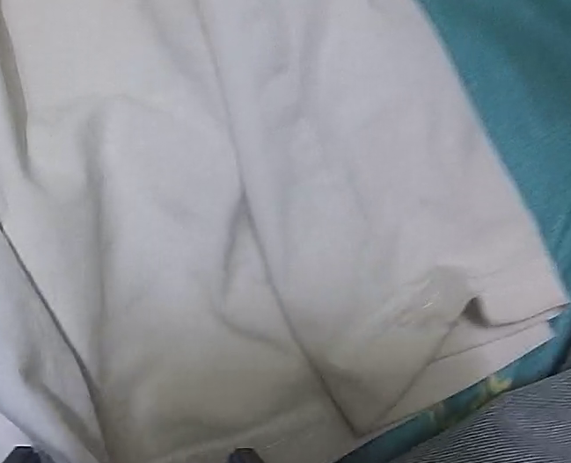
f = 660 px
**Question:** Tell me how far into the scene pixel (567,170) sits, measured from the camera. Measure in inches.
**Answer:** 10.1in

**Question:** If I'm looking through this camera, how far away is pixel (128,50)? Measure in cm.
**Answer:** 22.5cm

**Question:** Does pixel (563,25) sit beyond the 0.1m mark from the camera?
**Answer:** yep

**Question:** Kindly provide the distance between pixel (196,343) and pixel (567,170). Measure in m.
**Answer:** 0.170m

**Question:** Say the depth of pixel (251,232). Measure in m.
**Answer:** 0.215m

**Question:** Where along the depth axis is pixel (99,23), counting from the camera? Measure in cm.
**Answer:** 22.8cm

